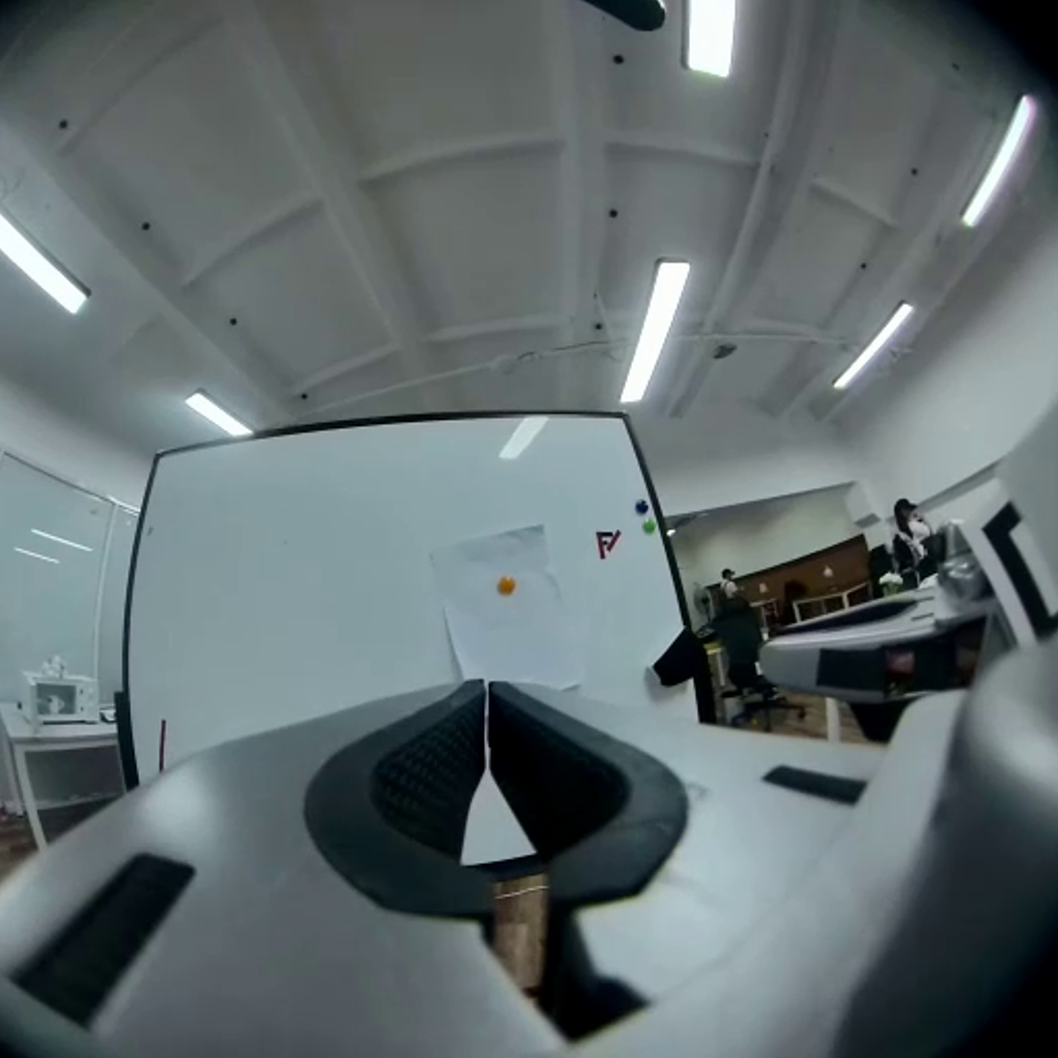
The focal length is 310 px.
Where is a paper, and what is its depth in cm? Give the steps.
Pixel: (502, 609)
Opposite edges: (447, 633), (563, 602)
Apparent size = sqrt((563 - 447)^2 + (633 - 602)^2) = 120 px
Actual size ≈ 22.2 cm
Distance = focal length * actual size / apparent size = 310 * 22.2 / 120 = 57.4 cm
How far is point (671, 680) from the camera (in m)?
0.525
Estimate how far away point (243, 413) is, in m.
2.905
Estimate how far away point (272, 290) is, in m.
1.940
